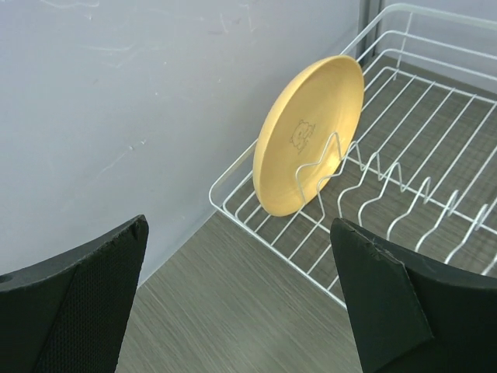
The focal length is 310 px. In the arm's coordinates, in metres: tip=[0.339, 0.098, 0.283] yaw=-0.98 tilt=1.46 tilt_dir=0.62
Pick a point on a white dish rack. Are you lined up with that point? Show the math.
White dish rack: at (440, 197)
Spot straight below the gripper: (293, 320)
Error right in the picture ≈ 0.203 m
Error up in the picture ≈ 0.136 m
Picture right, in the arm's axes = (cos(yaw), sin(yaw)) = (cos(-0.98), sin(-0.98)) = (0.557, -0.830)
Picture up, in the arm's axes = (-sin(yaw), cos(yaw)) = (0.830, 0.557)
Move = error right × picture right + error up × picture up = 0.203 × (0.557, -0.830) + 0.136 × (0.830, 0.557) = (0.226, -0.093) m
Goal = tip + move = (0.339, 0.098) + (0.226, -0.093) = (0.565, 0.005) m
Distance to move = √(0.226² + (-0.093)²) = 0.244 m
Lined up (within 0.02 m)? 0.244 ≥ 0.02, so no
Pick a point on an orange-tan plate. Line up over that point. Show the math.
Orange-tan plate: at (320, 104)
Spot straight below the gripper: (293, 320)
Error right in the picture ≈ 0.062 m
Error up in the picture ≈ 0.213 m
Picture right, in the arm's axes = (cos(yaw), sin(yaw)) = (cos(-0.98), sin(-0.98)) = (0.557, -0.830)
Picture up, in the arm's axes = (-sin(yaw), cos(yaw)) = (0.830, 0.557)
Move = error right × picture right + error up × picture up = 0.062 × (0.557, -0.830) + 0.213 × (0.830, 0.557) = (0.211, 0.067) m
Goal = tip + move = (0.339, 0.098) + (0.211, 0.067) = (0.550, 0.165) m
Distance to move = √(0.211² + 0.067²) = 0.221 m
Lined up already (within 0.02 m)? 0.221 ≥ 0.02, so no
